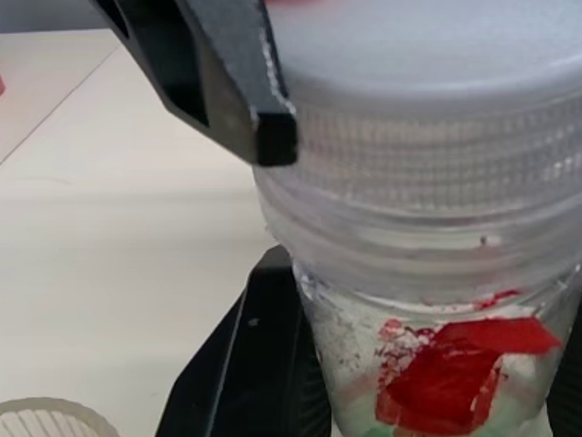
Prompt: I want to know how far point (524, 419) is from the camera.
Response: 68 millimetres

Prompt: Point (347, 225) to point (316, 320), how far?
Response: 14 millimetres

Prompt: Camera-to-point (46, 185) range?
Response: 426 millimetres

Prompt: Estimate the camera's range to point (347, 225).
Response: 53 millimetres

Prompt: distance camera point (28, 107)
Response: 529 millimetres

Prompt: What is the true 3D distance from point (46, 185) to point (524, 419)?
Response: 408 millimetres

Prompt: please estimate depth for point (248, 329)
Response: 66 millimetres

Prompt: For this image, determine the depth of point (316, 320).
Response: 64 millimetres

